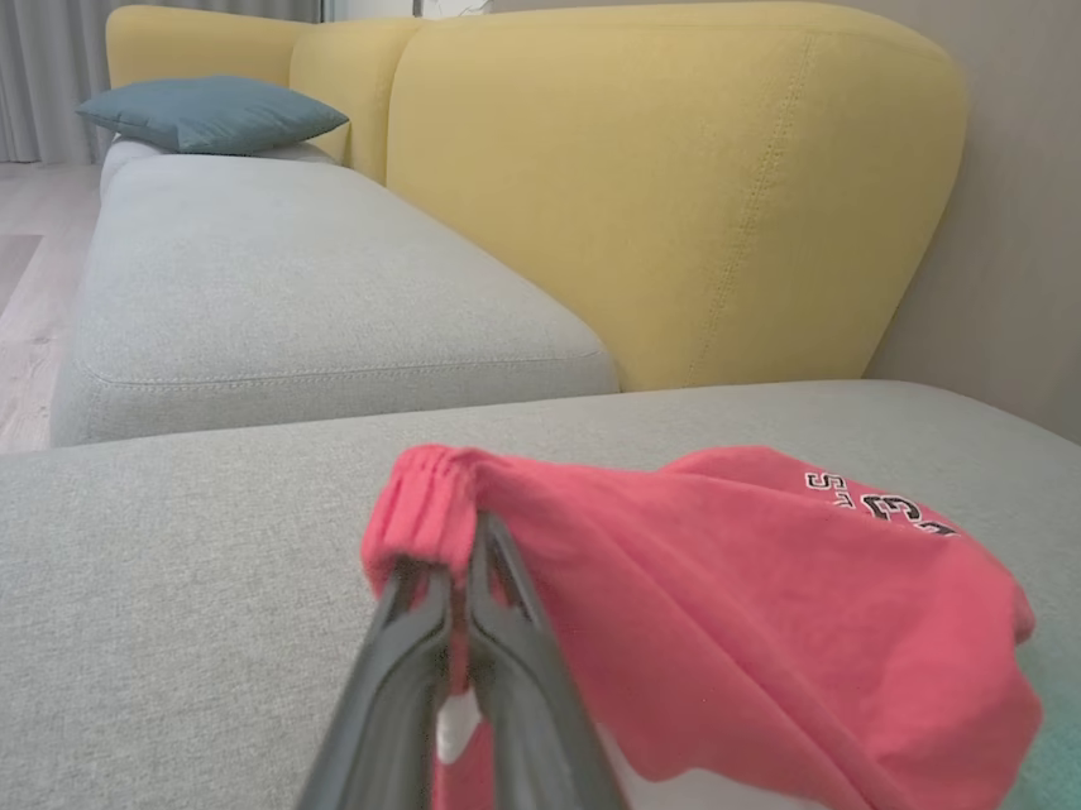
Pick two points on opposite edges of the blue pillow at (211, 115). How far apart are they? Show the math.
Actual size ≈ 63.3 cm
Edge pixels: (81, 115), (344, 115)
Size in the image = 344 - 81 = 263 px
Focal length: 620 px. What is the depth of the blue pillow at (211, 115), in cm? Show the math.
Distance = focal length × actual size / size in the image = 620 × 63.3 / 263 = 149.2 cm
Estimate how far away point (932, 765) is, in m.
0.149
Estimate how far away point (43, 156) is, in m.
2.852
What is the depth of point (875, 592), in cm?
16.5
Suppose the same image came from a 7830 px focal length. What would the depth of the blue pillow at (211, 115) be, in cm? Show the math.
Distance = focal length × actual size / size in the image = 7830 × 63.3 / 263 = 1884.6 cm
